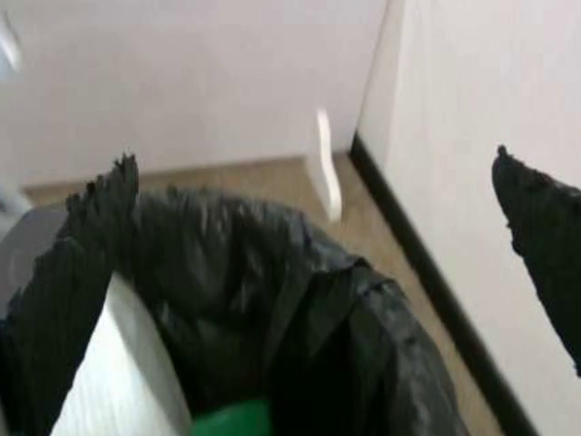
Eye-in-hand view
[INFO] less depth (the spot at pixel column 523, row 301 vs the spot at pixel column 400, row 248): spot at pixel column 523, row 301
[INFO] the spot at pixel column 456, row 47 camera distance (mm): 704
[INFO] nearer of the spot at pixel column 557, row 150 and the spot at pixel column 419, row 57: spot at pixel column 557, row 150
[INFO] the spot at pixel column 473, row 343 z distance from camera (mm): 743
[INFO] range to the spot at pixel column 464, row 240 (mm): 761
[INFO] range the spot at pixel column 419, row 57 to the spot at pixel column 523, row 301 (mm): 349
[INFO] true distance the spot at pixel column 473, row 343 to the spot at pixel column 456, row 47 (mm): 366
